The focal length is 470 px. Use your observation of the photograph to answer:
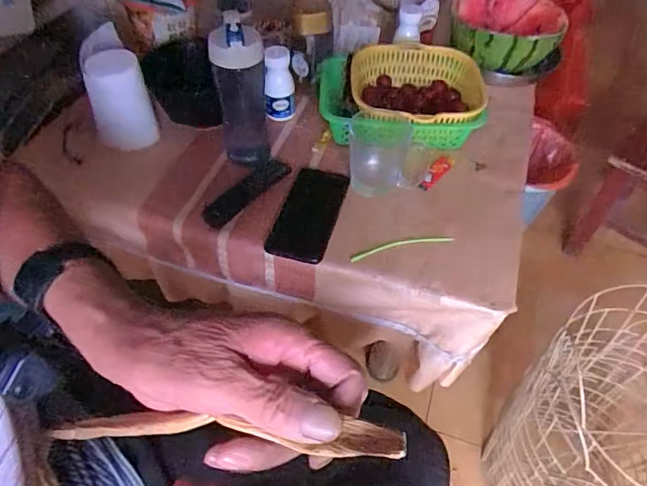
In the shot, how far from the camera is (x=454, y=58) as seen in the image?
0.766 m

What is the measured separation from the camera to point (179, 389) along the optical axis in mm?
231

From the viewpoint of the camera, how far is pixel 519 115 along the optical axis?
788 millimetres

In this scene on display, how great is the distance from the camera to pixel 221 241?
62.7 cm

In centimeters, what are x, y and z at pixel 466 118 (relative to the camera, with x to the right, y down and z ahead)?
(20.2, -17.6, 67.0)

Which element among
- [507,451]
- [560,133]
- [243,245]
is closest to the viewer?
[243,245]

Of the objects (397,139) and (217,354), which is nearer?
(217,354)

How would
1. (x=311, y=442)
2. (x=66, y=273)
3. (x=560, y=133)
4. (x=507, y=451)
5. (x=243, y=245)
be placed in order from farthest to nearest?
(x=560, y=133), (x=507, y=451), (x=243, y=245), (x=66, y=273), (x=311, y=442)

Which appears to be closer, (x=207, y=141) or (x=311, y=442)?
(x=311, y=442)

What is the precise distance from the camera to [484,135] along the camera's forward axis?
77.0cm

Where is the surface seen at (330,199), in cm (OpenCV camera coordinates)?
(1.0, -6.0, 66.4)

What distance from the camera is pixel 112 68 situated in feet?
2.126

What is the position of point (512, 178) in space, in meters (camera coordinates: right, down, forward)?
(0.276, -0.094, 0.695)

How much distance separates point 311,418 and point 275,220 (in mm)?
434

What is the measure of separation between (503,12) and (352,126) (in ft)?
1.430

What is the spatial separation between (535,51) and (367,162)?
386 millimetres

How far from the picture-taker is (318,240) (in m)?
0.618

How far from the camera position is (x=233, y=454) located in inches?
9.68

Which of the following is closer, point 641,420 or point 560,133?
point 641,420

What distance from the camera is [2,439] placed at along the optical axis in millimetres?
298

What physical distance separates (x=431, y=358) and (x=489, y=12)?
649 millimetres

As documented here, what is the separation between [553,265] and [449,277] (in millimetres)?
639

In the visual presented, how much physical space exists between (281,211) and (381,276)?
0.170 meters
